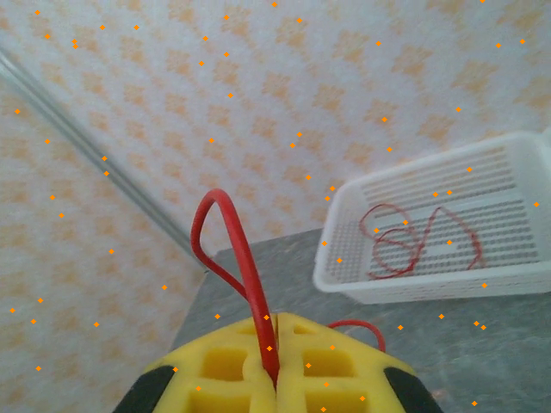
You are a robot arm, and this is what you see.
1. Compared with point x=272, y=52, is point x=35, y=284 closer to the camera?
No.
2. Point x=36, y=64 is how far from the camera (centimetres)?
Approximately 71 cm.
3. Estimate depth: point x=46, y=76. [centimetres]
It's roughly 72 cm from the lens.
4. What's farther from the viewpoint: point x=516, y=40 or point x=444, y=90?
Point x=444, y=90 is deeper.
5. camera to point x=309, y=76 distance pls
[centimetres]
Roughly 57 cm from the viewpoint.
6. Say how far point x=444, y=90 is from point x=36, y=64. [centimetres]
Roughly 80 cm.
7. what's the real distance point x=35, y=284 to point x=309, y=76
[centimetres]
About 67 cm apart.
